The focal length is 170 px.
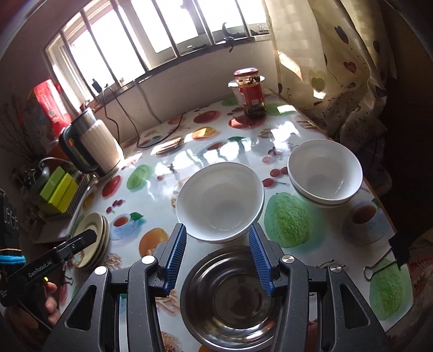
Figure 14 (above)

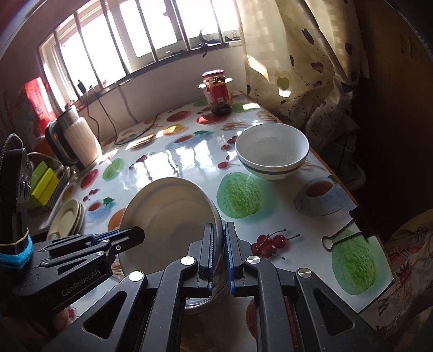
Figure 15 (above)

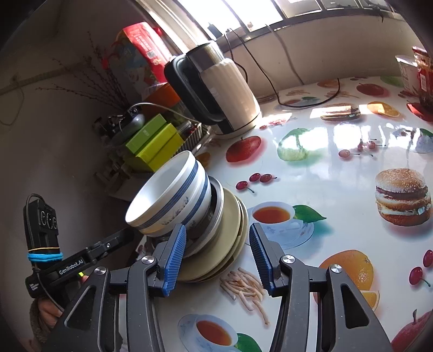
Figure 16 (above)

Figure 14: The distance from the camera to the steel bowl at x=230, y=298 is 17.2 centimeters.
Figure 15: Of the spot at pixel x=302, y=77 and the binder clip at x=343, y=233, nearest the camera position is the binder clip at x=343, y=233.
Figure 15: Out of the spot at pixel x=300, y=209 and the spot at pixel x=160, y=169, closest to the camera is the spot at pixel x=300, y=209.
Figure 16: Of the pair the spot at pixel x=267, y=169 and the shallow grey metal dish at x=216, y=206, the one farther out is the spot at pixel x=267, y=169.
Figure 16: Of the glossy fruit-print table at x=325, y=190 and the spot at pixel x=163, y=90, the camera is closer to the glossy fruit-print table at x=325, y=190.
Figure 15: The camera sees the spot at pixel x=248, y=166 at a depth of 21.8 centimeters.
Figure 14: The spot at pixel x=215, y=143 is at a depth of 39.6 centimeters.
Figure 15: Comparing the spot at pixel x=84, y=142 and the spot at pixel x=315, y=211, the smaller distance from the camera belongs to the spot at pixel x=315, y=211.
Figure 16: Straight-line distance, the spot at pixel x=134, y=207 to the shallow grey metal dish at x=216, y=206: 10.5 centimeters.
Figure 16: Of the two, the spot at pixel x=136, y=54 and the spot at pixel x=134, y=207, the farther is the spot at pixel x=136, y=54.
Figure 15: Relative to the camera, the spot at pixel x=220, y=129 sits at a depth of 40.6 centimeters.
